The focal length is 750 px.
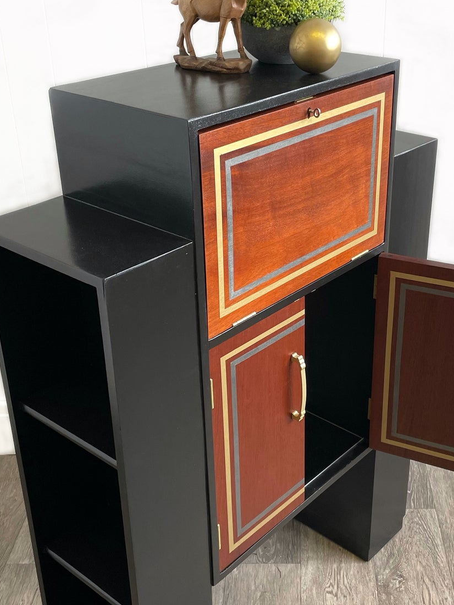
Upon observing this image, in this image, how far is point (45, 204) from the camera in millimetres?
1387

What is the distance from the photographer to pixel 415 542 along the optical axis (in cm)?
218

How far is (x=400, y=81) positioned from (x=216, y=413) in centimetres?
115

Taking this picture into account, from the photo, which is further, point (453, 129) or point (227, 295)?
point (453, 129)

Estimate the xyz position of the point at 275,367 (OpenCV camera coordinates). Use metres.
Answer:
(0.10, 0.13, 1.53)

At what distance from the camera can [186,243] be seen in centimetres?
122

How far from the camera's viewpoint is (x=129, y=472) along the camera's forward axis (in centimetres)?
128

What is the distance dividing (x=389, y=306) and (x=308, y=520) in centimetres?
85

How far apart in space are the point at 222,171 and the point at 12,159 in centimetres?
119

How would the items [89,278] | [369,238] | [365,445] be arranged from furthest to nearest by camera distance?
[365,445]
[369,238]
[89,278]

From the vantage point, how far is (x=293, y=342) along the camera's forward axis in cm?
155

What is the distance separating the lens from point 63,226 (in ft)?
4.25

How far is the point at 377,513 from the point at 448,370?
568 millimetres

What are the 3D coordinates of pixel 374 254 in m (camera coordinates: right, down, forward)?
(0.33, -0.11, 1.64)

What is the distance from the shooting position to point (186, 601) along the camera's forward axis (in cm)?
150

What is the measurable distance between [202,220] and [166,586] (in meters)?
0.70

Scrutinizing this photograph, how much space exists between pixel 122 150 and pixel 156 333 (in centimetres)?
32

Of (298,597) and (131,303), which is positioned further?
(298,597)

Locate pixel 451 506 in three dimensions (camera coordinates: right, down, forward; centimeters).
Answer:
(70, 64, 231)

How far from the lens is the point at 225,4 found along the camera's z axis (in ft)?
4.42

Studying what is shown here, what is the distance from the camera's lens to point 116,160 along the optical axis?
4.28ft

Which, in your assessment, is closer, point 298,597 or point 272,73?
point 272,73

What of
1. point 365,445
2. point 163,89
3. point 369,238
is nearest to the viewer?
point 163,89
